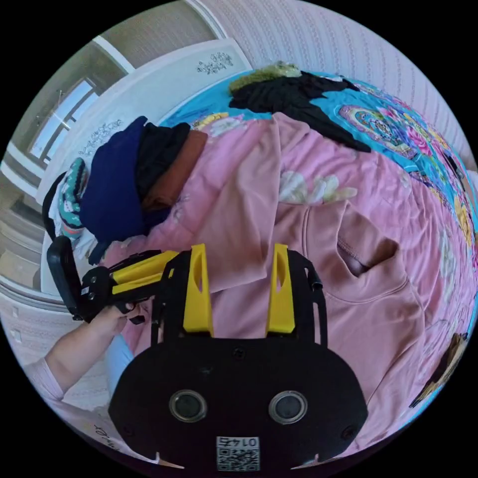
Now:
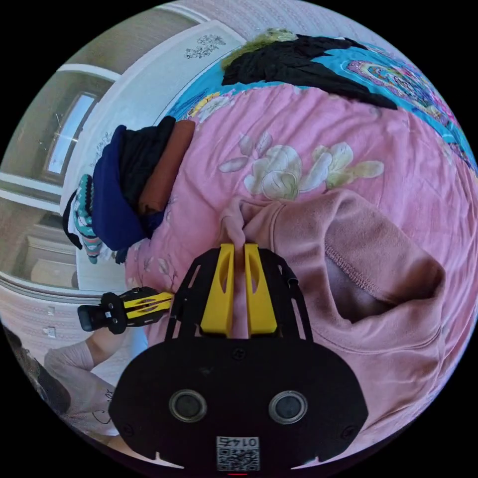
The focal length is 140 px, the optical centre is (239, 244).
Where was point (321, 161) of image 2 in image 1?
[319, 185]
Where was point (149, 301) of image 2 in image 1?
moved
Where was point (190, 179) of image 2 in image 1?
[210, 183]
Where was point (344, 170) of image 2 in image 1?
[333, 191]
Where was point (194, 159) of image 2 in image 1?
[212, 167]
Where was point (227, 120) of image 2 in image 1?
[244, 141]
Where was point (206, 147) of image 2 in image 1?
[225, 159]
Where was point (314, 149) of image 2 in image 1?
[315, 177]
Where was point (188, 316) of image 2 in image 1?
on the gripper
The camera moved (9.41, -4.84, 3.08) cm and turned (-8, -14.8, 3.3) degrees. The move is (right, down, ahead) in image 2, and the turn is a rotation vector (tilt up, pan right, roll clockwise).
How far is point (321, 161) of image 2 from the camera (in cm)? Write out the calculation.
Match in image 1: (319, 185)
Lens distortion: too large to triangulate
Depth ≈ 12.6 cm
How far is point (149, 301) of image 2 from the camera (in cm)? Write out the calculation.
Match in image 1: it moved, so can't triangulate
Depth ≈ 20.8 cm
